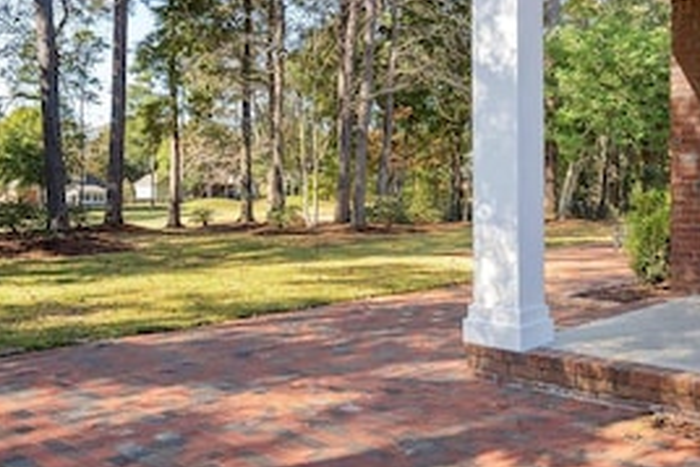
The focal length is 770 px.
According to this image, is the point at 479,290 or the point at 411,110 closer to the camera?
the point at 479,290

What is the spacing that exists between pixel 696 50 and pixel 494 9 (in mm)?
2853

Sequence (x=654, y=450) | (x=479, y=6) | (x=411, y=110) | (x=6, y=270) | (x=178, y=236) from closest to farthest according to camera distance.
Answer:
(x=654, y=450), (x=479, y=6), (x=6, y=270), (x=178, y=236), (x=411, y=110)

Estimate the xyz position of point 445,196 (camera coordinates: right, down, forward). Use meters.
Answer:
(3.40, -1.34, 27.19)

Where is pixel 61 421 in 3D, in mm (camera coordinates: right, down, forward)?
(-1349, 874, 3714)

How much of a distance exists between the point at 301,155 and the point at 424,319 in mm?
19854

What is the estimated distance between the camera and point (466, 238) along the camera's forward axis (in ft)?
48.0

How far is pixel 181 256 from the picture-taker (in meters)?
11.4

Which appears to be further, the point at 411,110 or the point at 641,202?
the point at 411,110

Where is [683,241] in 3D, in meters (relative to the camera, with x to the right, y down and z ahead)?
(2.71, 0.05, 6.21)

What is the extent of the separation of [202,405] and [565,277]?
5135mm

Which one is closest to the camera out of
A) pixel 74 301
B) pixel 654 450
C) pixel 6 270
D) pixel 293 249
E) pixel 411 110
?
pixel 654 450

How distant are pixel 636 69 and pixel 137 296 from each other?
489 inches

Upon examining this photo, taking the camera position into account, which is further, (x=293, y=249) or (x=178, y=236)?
(x=178, y=236)

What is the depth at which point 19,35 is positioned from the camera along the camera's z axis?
70.2 feet

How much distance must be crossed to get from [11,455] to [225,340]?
2251 millimetres

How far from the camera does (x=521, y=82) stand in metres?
4.03

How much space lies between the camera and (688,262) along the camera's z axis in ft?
20.3

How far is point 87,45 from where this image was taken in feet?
76.8

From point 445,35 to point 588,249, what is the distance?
941cm

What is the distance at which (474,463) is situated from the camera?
121 inches

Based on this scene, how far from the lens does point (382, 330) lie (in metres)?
5.76

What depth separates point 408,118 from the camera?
2572 centimetres
